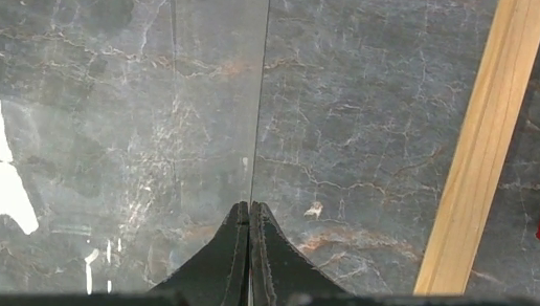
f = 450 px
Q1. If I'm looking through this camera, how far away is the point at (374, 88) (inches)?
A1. The depth is 10.0 in.

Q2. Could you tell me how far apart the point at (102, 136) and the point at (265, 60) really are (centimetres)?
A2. My estimate is 11.7 cm.

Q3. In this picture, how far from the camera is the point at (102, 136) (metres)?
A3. About 0.289 m from the camera.

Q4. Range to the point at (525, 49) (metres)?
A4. Roughly 0.225 m from the viewpoint.

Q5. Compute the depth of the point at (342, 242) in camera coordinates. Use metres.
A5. Close to 0.257 m.

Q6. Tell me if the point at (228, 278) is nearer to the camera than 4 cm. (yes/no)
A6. No

